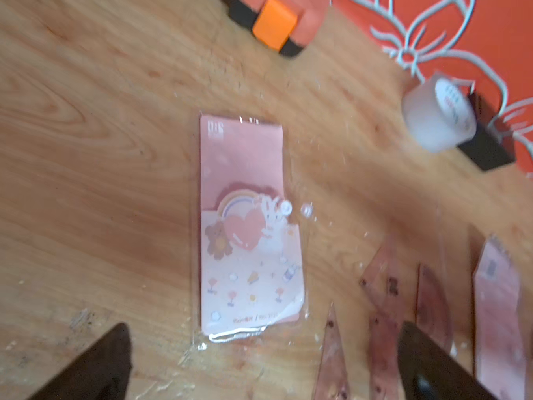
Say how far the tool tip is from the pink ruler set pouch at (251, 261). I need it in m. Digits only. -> 0.110
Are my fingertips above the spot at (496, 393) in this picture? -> yes
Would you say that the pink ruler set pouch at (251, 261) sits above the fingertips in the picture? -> yes
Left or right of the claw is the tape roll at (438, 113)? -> right
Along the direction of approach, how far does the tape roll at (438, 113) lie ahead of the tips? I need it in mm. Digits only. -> 289
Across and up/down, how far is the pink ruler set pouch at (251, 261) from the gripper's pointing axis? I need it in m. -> left 0.008, down 0.053
